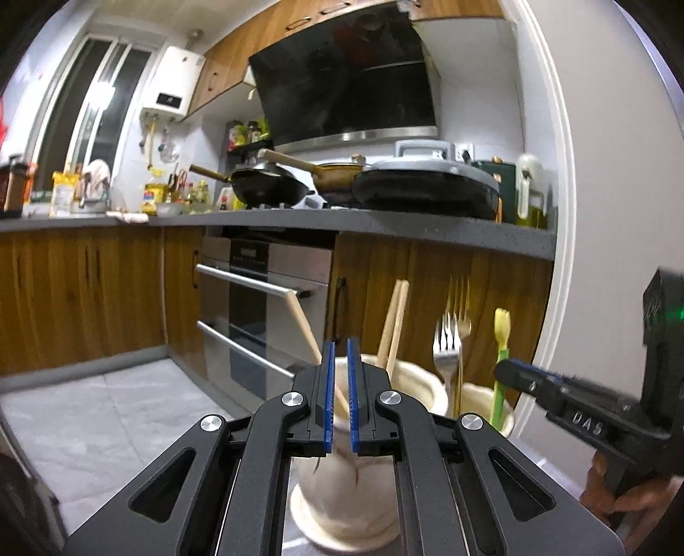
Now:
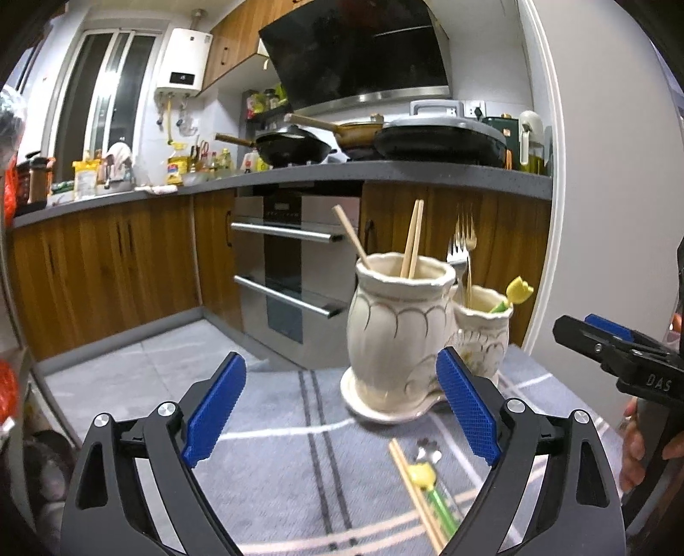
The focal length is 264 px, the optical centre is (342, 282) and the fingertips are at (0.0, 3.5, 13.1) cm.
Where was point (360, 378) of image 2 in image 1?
[313, 507]
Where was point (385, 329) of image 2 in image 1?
[341, 478]
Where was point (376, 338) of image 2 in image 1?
[327, 485]
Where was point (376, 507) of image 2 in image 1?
out of view
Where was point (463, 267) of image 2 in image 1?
[453, 362]
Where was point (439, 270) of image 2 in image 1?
[423, 385]
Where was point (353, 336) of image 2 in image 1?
[302, 475]
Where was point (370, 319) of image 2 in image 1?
[320, 466]
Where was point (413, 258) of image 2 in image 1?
[390, 361]
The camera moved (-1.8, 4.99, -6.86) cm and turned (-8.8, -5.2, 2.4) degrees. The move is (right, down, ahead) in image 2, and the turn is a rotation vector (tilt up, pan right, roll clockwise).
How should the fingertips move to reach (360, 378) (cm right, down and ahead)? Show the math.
In image 1: (313, 507)
Lens distortion: too large to triangulate
Estimated depth ≈ 22.9 cm
Right of the camera ≈ 1.6 cm
Down from the camera ≈ 8.7 cm
Offset = (right, down, depth) - fingertips = (1.6, 8.7, 22.9) - (0.0, 3.5, 13.1) = (1.6, 5.2, 9.8) cm
Would closing now pinch that exact spot? no
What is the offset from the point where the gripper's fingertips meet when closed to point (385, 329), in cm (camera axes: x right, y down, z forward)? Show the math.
In image 1: (341, 478)
Lens distortion: too large to triangulate
Estimated depth ≈ 19.3 cm
Right of the camera = (x - centre x) * depth / focal length = (385 - 342) * 19.3 / 264 = 3.1 cm
Down from the camera = (y - centre y) * depth / focal length = (329 - 282) * 19.3 / 264 = 3.4 cm
Offset = (right, down, depth) - fingertips = (3.1, 3.4, 19.3) - (0.0, 3.5, 13.1) = (3.1, -0.1, 6.2) cm
Would closing now pinch that exact spot? no
